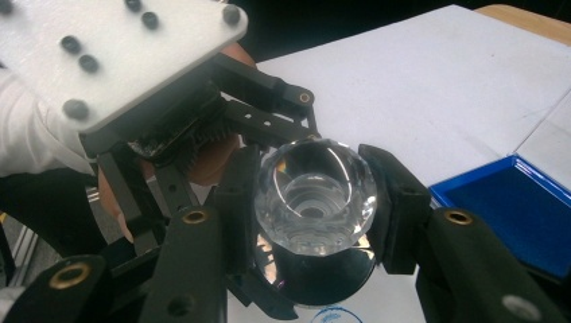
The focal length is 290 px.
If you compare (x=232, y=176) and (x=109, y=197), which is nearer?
(x=232, y=176)

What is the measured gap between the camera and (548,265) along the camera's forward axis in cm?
18.0

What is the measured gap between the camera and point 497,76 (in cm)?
34.6

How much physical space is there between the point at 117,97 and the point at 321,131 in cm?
25.6

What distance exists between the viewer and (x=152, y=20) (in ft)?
0.28

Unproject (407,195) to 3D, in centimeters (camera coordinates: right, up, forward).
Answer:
(3.1, -0.9, 7.5)

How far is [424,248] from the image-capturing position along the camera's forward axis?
2.92 inches

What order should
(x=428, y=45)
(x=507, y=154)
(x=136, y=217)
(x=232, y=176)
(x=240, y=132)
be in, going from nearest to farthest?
(x=232, y=176) → (x=136, y=217) → (x=240, y=132) → (x=507, y=154) → (x=428, y=45)

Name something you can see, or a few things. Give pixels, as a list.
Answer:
- clear faceted knob [315,195]

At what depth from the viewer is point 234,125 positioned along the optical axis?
0.15 meters

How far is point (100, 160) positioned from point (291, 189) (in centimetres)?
9.3

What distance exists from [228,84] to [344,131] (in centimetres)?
19.4

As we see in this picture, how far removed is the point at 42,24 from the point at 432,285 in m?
0.12

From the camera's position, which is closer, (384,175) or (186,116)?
(384,175)

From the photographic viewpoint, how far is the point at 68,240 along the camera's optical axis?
37.4 cm

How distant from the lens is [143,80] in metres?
0.08

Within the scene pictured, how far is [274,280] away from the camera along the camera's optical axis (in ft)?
0.31

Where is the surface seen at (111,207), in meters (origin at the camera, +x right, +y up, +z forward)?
(-0.084, -0.023, 0.141)
